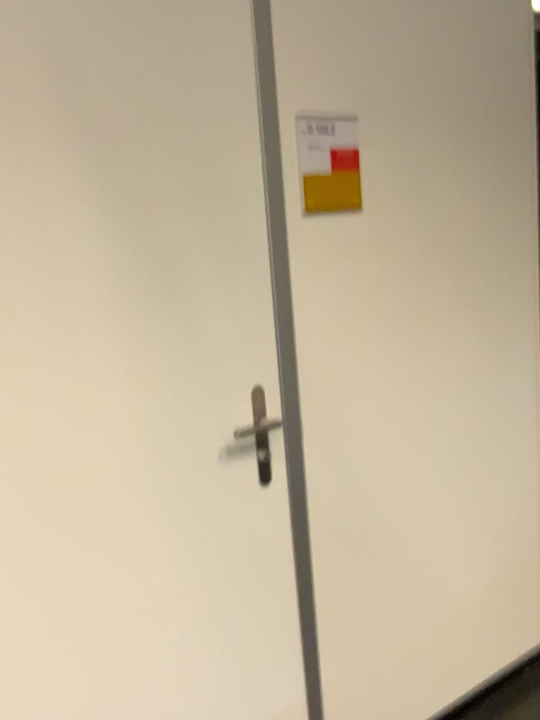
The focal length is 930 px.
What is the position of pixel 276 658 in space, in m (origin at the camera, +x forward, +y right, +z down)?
(2.15, 0.02, 0.70)

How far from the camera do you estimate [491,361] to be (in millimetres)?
2755

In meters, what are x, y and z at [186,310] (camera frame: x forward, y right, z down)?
(1.93, -0.17, -0.10)

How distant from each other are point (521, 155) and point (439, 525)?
112 cm

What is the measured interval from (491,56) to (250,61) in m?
0.95

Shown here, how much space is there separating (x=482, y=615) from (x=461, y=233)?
1150mm

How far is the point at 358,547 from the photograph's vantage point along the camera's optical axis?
7.70ft

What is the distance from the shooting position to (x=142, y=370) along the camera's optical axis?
6.09 ft

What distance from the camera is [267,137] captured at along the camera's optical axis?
206 cm

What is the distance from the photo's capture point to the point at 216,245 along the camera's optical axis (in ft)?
6.49

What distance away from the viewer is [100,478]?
1.79 m

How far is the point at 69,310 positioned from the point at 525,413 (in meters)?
1.67

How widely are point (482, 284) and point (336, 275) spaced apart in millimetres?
644

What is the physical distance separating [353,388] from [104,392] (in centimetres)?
74

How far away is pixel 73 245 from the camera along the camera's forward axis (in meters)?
1.73

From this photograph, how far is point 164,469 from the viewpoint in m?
1.90

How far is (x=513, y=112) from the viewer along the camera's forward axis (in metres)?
2.76

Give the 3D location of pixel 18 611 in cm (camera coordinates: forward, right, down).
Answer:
(167, -46, 46)
